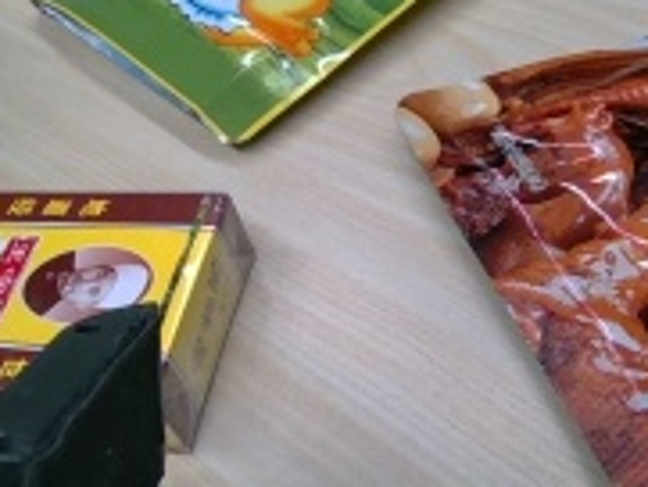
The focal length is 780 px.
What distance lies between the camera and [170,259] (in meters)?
0.181

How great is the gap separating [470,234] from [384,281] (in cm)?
2.4

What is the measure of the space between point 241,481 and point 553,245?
0.292ft

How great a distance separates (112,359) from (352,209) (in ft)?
0.440

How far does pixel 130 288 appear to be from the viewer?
0.584ft

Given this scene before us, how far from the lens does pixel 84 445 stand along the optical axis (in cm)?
7.3

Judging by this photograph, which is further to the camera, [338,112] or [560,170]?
[338,112]

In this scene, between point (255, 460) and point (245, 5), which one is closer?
point (255, 460)

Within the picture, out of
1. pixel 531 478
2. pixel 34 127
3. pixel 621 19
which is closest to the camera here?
pixel 531 478

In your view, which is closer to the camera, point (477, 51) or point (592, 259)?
point (592, 259)

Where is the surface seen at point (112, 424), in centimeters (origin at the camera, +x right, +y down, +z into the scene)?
(-2.2, 1.9, 8.0)

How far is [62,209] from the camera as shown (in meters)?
0.201

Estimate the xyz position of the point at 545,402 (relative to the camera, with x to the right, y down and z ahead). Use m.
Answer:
(0.047, 0.034, 0.163)

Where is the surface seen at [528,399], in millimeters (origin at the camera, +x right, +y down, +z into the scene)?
(44, 34, 164)

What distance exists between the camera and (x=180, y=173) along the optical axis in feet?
0.774

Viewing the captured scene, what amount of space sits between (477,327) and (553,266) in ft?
0.073

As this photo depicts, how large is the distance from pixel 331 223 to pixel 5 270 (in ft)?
0.269

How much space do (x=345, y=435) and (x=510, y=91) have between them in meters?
0.109

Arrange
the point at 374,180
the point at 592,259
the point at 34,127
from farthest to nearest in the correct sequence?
the point at 34,127 > the point at 374,180 > the point at 592,259

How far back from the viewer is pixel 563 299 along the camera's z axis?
171 mm

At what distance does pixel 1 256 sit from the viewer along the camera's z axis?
194 millimetres

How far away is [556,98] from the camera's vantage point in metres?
0.210

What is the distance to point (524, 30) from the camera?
0.801ft
